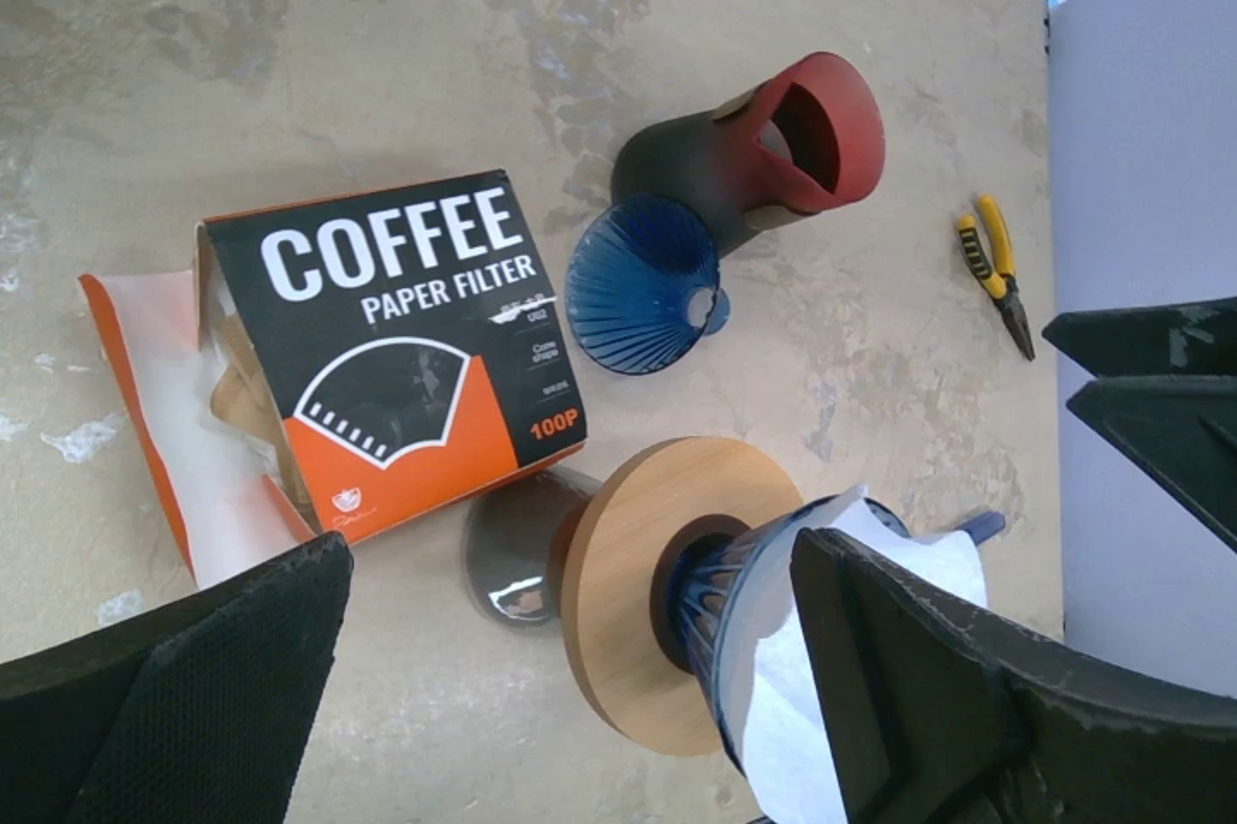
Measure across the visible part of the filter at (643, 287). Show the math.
Real span ~ 8.8 cm
Edge pixels: (598, 219), (686, 352)
Span in pixels = sqrt((686 - 598)**2 + (352 - 219)**2) = 159 px
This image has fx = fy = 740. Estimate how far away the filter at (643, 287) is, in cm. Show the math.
Distance = focal length * real span / span in pixels = 740 * 8.8 / 159 = 41.0 cm
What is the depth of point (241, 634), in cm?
10.0
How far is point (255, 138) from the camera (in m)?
0.322
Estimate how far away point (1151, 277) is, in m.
0.709
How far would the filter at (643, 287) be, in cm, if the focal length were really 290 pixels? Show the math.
Distance = focal length * real span / span in pixels = 290 * 8.8 / 159 = 16.1 cm
